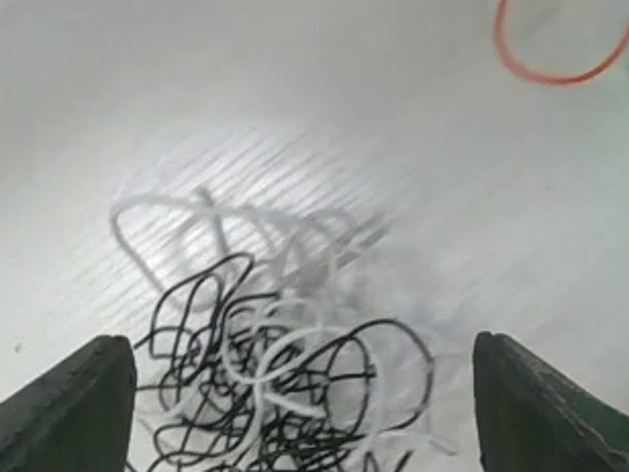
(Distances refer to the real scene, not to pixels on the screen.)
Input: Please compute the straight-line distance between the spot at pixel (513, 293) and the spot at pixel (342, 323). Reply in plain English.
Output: The spot at pixel (513, 293) and the spot at pixel (342, 323) are 0.059 metres apart.
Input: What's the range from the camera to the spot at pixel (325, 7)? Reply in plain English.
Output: The distance from the camera to the spot at pixel (325, 7) is 0.309 metres.
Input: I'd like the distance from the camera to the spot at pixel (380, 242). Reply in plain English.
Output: From the viewpoint of this photo, the spot at pixel (380, 242) is 0.304 metres away.
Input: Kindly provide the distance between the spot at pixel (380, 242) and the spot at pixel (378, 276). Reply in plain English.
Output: A string stretched from the spot at pixel (380, 242) to the spot at pixel (378, 276) would measure 0.012 metres.
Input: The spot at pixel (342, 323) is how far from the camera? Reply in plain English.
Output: Measured from the camera, the spot at pixel (342, 323) is 0.307 metres away.
